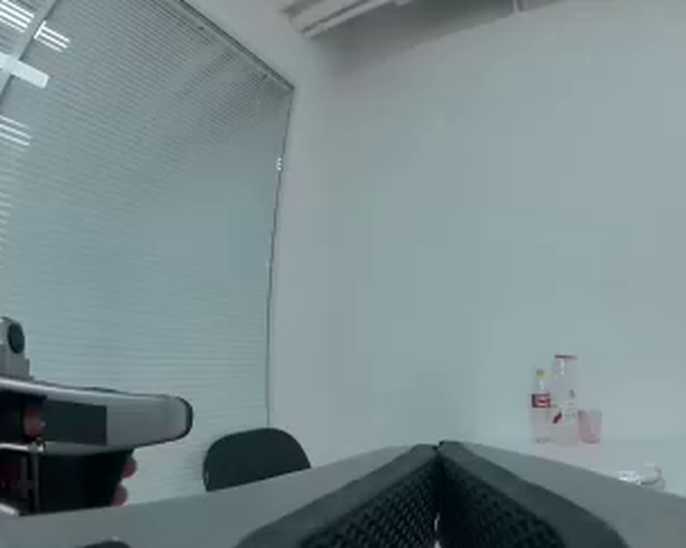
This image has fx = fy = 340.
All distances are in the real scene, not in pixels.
Q: How far off is point (451,107) from point (170,478)?
A: 185.6 cm
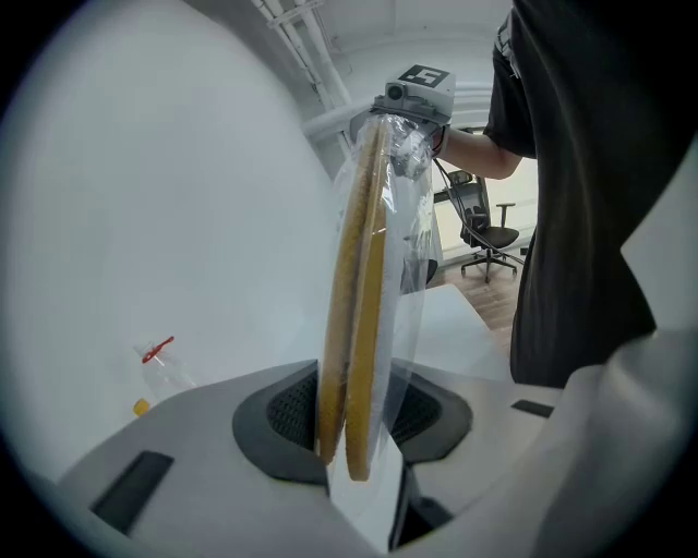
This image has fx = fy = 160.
Q: How far off is point (339,164) from point (485,371)?
A: 231.8 cm
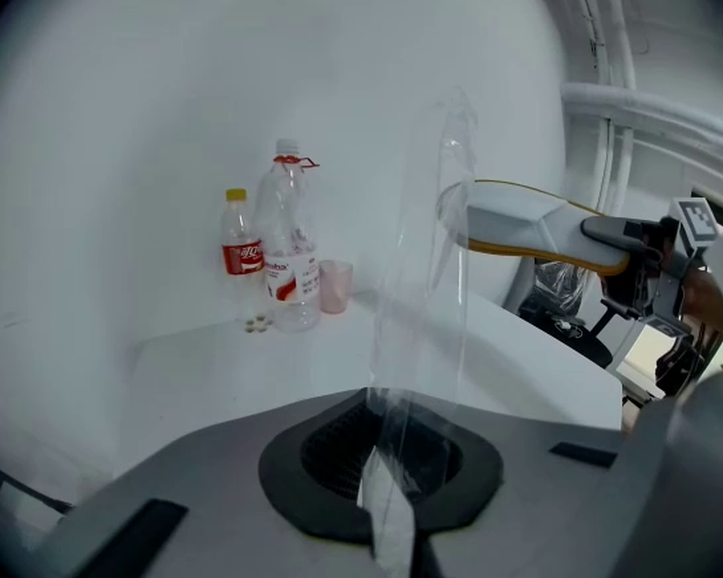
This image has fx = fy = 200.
Q: How far off is point (365,190) from the slippers @ (531,230)?
A: 30.4 cm
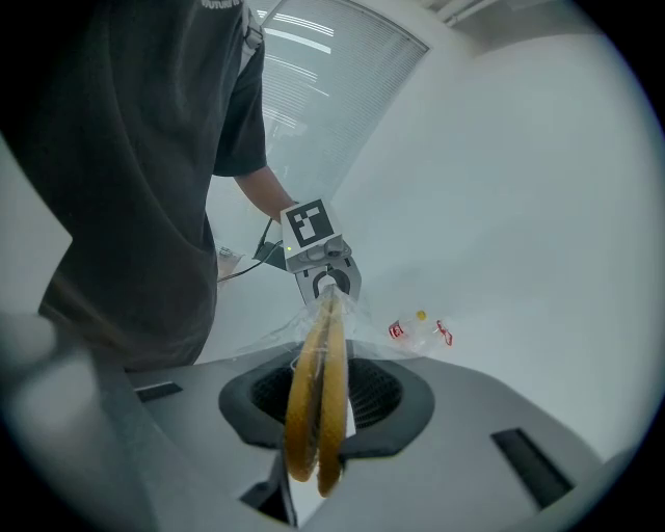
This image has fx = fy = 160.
Q: How far off is point (443,135) from point (348,227)?
A: 79.9 cm
